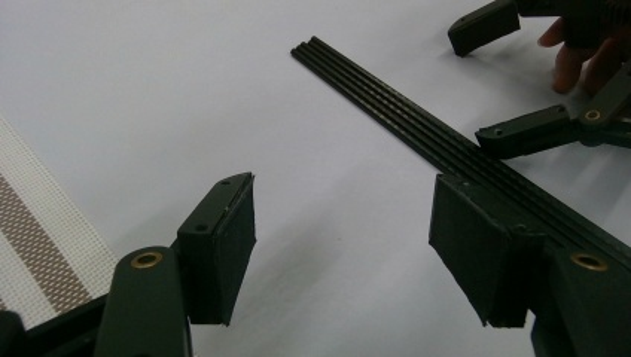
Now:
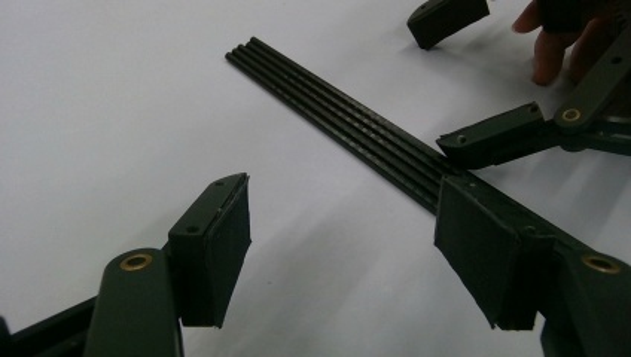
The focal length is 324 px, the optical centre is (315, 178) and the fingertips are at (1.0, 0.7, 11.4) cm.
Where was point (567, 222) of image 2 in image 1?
[582, 206]
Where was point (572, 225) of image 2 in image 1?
[586, 207]
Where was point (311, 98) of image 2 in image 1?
[366, 92]
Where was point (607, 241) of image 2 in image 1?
[614, 223]
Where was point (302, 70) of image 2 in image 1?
[356, 67]
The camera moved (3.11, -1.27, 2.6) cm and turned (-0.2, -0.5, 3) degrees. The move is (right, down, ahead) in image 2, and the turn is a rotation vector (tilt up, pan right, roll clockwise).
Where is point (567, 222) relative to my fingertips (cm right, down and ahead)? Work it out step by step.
Same point in image 1: (582, 206)
Lens distortion: small
Corrected for the turn = (582, 206) rotated by (0.2, 0.5, -3) degrees = (588, 191)
Shift in y = 191 - 222 = -31 px
Pixels from centre = 191 - 178 = 13 px
Depth = (focal length * move down - pixels from centre * move ahead) / shift = (324 * (-1.27) - 13 * 2.6) / (-31) = (-411.48 - 33.8) / (-31) = -445.28 / (-31) = 14.4 cm
Right of the camera = (x - centre x) * depth / focal length = (567 - 315) * 14.4 / 324 = 11.2 cm
Down from the camera = (y - centre y) * depth / focal length = (222 - 178) * 14.4 / 324 = 2.0 cm
Offset = (right, down, depth) - fingertips = (11.2, 2.0, 14.4) - (1.0, 0.7, 11.4) = (10.2, 1.3, 3.0) cm
Between the fingers? no
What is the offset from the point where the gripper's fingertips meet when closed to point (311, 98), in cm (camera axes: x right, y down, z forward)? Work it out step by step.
Same point in image 1: (366, 92)
Lens distortion: small
Corrected for the turn = (366, 92) rotated by (0.2, 0.5, -3) degrees = (364, 88)
Shift in x = 364 - 311 = 53 px
Pixels from centre = 364 - 315 = 49 px
Depth = (focal length * move right - pixels from centre * move ahead) / shift = (324 * 3.11 - 49 * 2.6) / 53 = (1007.64 - 127.4) / 53 = 880.24 / 53 = 16.6 cm
Right of the camera = (x - centre x) * depth / focal length = (311 - 315) * 16.6 / 324 = -0.2 cm
Down from the camera = (y - centre y) * depth / focal length = (98 - 178) * 16.6 / 324 = -4.1 cm
Offset = (right, down, depth) - fingertips = (-0.2, -4.1, 16.6) - (1.0, 0.7, 11.4) = (-1.2, -4.8, 5.2) cm
Between the fingers? no
